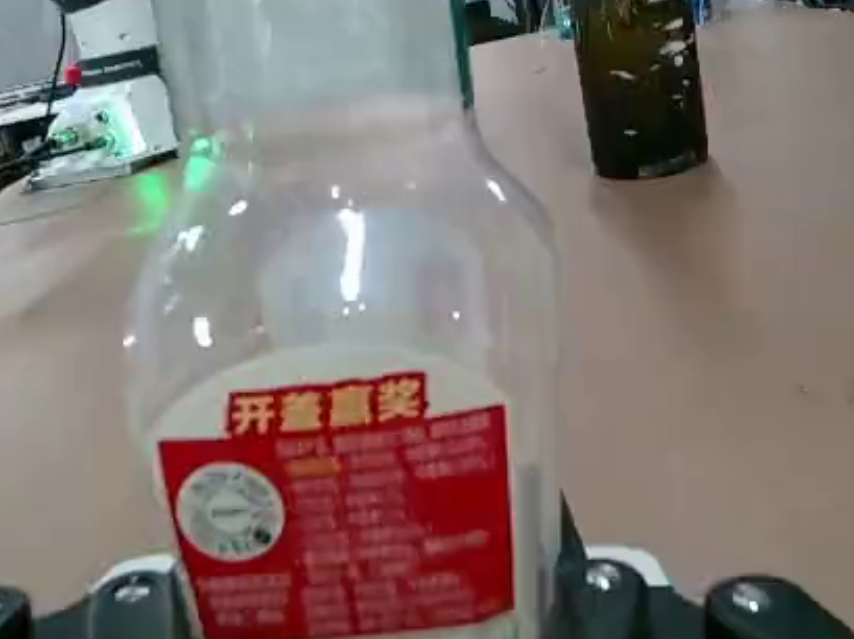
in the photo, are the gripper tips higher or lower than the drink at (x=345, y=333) The gripper tips are lower in the photo.
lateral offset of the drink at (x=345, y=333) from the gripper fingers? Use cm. Roughly 0.3 centimeters to the left for the drink at (x=345, y=333).
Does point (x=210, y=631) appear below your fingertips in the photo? Yes.
